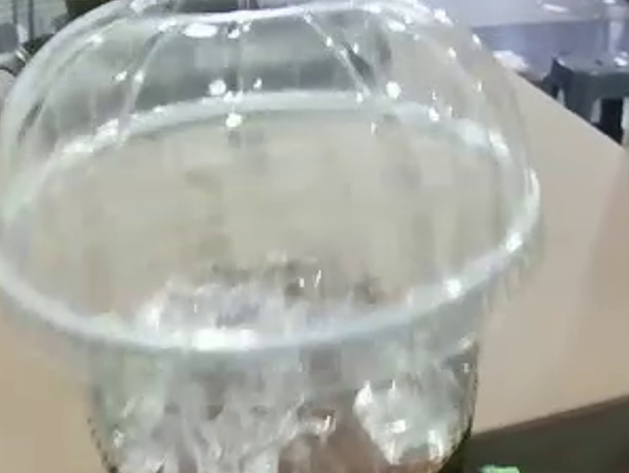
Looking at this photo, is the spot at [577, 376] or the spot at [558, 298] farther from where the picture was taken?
spot at [558, 298]

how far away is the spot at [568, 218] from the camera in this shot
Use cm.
42.6

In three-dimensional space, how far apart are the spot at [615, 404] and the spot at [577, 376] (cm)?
6.1

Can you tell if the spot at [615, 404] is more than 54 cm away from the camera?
No.

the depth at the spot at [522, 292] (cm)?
36.5

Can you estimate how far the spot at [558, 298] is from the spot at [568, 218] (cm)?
8.5

